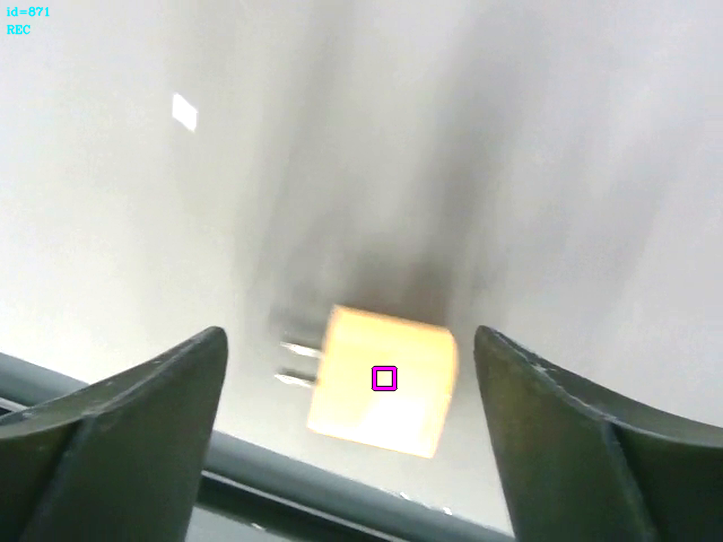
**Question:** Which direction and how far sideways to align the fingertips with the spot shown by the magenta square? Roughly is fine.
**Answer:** Close to 0.01 m to the right.

